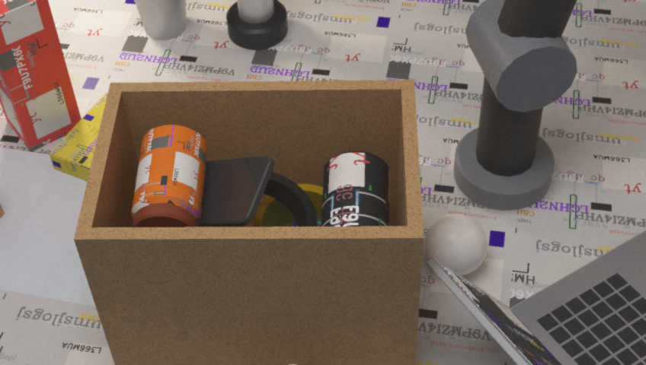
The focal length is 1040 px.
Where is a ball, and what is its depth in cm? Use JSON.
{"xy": [457, 242], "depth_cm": 108.3}
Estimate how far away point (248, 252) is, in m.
0.902
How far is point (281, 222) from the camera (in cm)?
110.4
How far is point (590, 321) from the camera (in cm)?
106.9
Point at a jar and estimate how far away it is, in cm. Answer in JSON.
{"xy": [170, 179], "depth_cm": 95.6}
